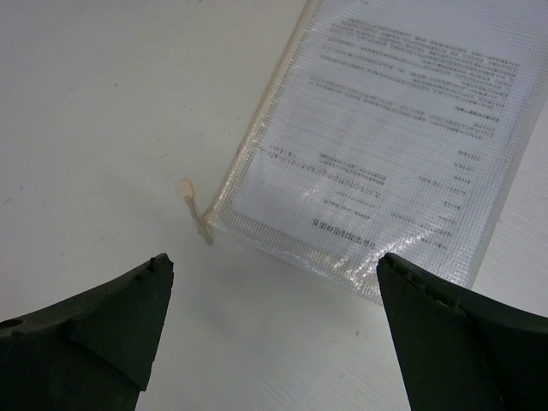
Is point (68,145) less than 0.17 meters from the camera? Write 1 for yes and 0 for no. 0
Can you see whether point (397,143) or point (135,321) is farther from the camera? point (397,143)
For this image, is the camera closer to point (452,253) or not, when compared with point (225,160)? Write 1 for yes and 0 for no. 1
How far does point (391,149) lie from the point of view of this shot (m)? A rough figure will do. 0.31 meters
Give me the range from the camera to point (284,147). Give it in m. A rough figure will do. 0.32 meters
